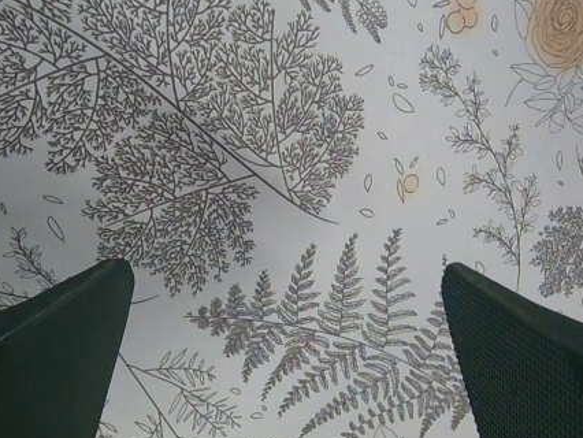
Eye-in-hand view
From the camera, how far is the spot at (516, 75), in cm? approximately 21.4 cm
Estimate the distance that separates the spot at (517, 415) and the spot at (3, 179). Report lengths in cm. approximately 15.0 cm
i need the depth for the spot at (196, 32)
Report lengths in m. approximately 0.166 m
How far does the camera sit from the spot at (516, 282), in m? approximately 0.251 m
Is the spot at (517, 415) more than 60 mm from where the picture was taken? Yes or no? yes
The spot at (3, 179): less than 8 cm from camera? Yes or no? no
